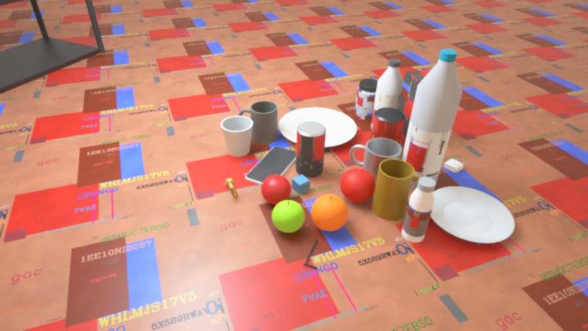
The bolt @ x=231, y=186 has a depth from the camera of 89.0 cm.
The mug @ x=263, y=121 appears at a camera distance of 101.9 cm.
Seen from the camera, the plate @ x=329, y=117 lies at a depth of 116.3 cm.
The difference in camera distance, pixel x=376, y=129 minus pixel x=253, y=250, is 22.8 cm.
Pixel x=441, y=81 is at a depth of 77.3 cm.
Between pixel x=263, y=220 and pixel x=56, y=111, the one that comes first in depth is pixel x=263, y=220.
